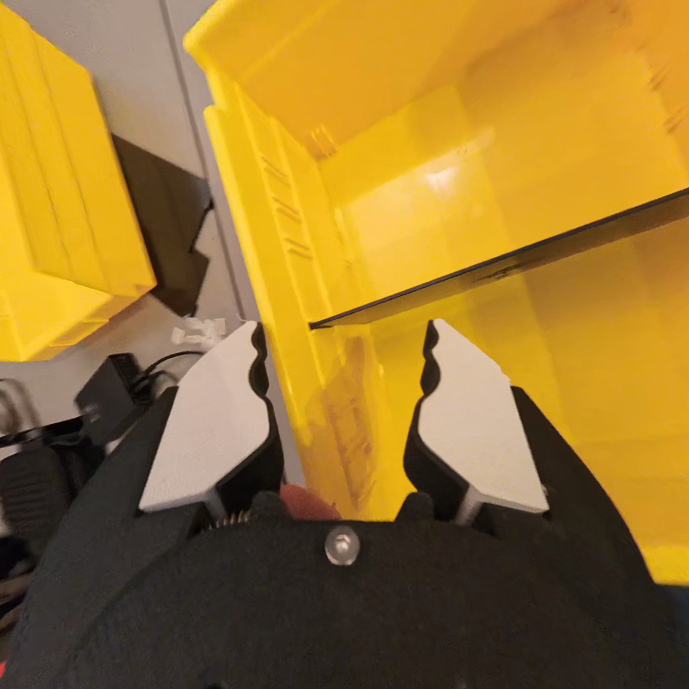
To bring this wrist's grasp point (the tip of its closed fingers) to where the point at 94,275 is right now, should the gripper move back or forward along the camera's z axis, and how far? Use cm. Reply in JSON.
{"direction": "forward", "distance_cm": 11.2}

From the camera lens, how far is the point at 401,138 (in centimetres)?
20.0

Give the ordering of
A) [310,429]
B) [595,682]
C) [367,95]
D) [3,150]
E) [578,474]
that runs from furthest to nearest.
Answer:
[3,150] → [367,95] → [310,429] → [578,474] → [595,682]

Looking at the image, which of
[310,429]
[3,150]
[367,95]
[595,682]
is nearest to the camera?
[595,682]

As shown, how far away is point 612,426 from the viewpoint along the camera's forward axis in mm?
167

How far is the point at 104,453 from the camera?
1.291ft

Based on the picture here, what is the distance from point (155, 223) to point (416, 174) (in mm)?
278

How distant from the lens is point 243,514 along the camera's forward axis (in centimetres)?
7.0

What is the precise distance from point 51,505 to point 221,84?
0.54m

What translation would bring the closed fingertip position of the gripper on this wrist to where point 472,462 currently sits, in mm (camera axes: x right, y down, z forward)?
(29, 37, -77)

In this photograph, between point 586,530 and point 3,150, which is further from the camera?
point 3,150

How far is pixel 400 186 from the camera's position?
0.20 meters

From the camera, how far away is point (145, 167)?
310 millimetres

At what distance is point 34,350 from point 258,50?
1.277 feet

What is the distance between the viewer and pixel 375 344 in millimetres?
219

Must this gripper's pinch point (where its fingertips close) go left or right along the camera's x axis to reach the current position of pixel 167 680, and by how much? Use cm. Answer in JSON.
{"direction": "left", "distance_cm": 2.3}

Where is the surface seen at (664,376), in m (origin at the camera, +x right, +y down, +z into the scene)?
(0.173, 0.018, 0.156)

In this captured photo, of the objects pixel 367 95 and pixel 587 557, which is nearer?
pixel 587 557

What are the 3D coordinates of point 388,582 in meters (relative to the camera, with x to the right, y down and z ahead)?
(0.007, 0.037, 0.045)

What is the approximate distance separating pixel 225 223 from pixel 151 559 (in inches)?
10.70

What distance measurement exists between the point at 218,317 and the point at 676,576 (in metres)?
0.34

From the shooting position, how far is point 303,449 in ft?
0.44

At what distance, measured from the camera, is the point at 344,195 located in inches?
8.65

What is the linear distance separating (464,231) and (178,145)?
29.3cm

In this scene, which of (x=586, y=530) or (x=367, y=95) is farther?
(x=367, y=95)

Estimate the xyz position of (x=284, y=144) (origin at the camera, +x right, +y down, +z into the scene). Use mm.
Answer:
(-39, -129, 186)

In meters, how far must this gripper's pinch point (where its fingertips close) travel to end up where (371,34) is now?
0.15
